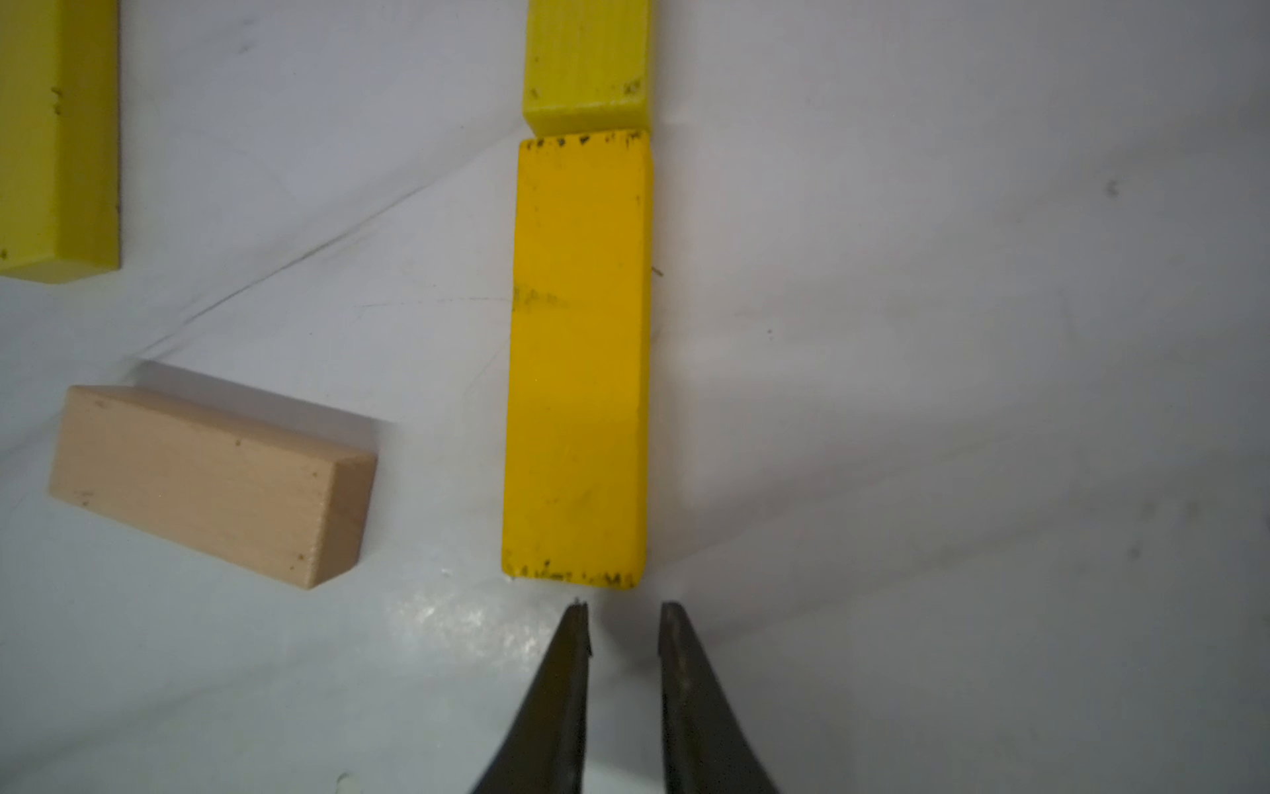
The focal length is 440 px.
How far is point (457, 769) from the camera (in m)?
0.108
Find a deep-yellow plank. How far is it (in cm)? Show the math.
Position in the image: (577, 358)
Edges: (510, 356), (647, 359)
Size in pixels = √((647 − 510)² + (359 − 356)²) = 137 px
True size ≈ 3.0 cm
Distance from the camera = focal length × true size / size in pixels = 440 × 3.0 / 137 = 9.6 cm
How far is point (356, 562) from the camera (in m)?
0.116
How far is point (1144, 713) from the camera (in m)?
0.084
